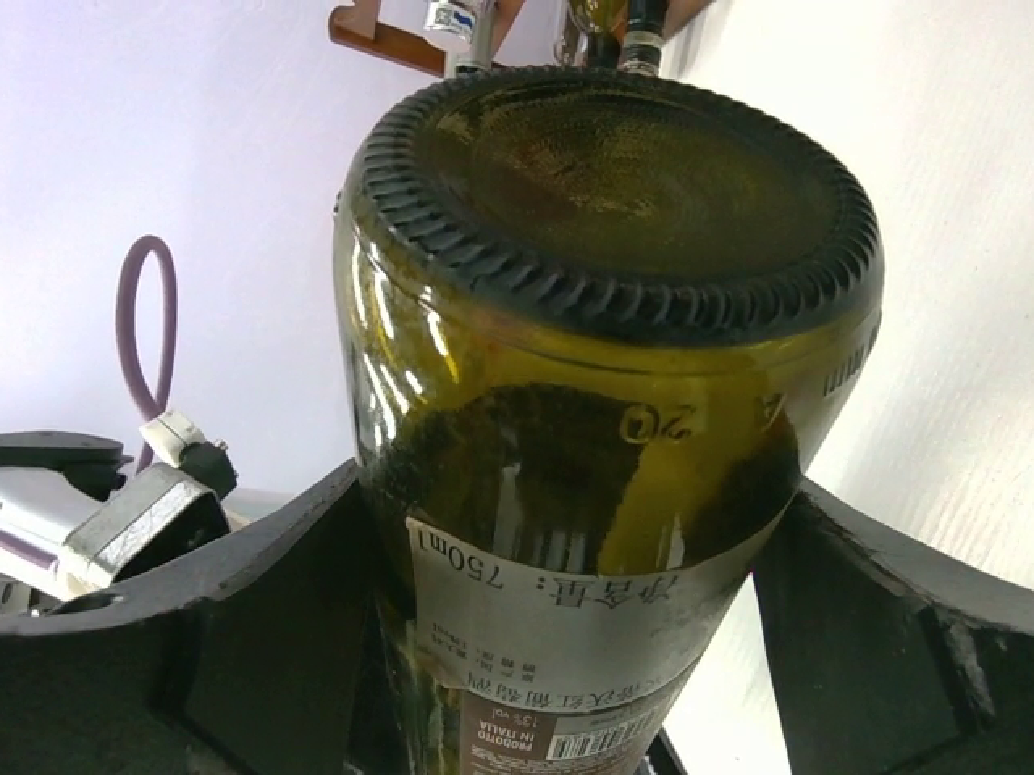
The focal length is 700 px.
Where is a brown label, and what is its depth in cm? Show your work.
Pixel: (519, 741)
Endpoints: (461, 742), (660, 722)
Span in the image = √((660 - 461)² + (742 - 722)²) = 200 px
True span ≈ 3.8 cm
Distance from the camera = focal length · true span / span in the image = 700 · 3.8 / 200 = 13.3 cm
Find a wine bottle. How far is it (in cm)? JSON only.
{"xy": [609, 257], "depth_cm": 7.5}
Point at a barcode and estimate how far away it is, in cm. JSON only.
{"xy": [571, 746], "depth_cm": 12.3}
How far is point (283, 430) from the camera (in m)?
0.89
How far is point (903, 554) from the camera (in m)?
0.09
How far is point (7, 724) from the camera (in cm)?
5.1
